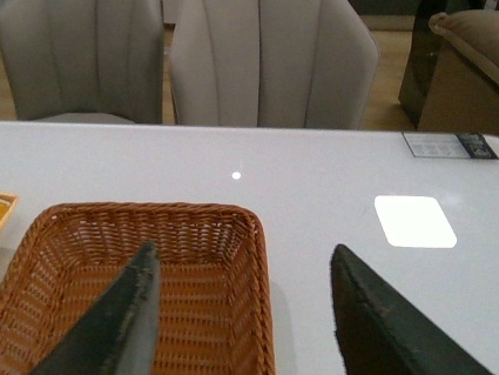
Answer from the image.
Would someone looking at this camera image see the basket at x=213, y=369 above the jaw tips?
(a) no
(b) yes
a
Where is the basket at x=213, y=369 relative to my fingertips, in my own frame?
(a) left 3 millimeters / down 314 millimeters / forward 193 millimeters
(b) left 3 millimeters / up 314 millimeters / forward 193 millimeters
a
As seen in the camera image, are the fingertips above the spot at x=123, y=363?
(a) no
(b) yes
b
